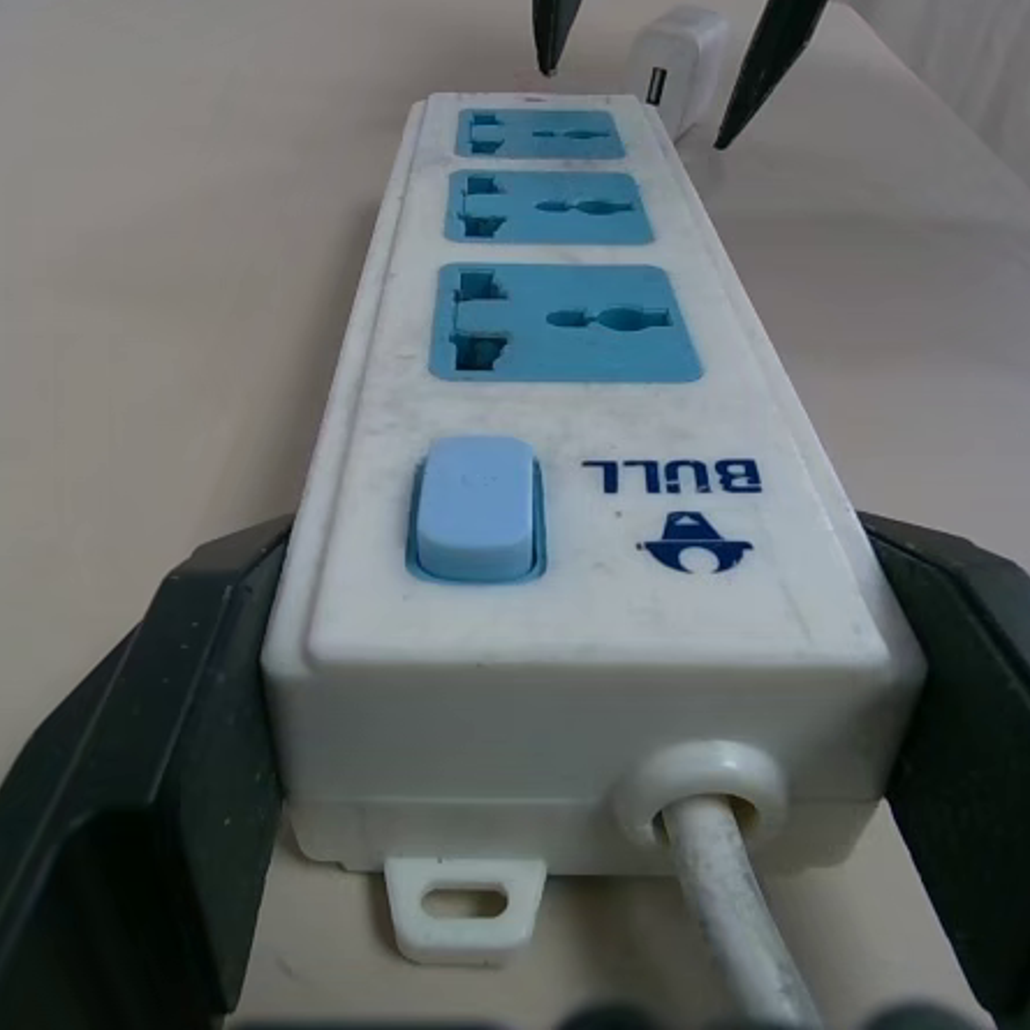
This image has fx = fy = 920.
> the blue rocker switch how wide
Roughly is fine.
1 cm
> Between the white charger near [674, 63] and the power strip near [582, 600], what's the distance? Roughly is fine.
24 cm
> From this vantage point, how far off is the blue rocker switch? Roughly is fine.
8 cm
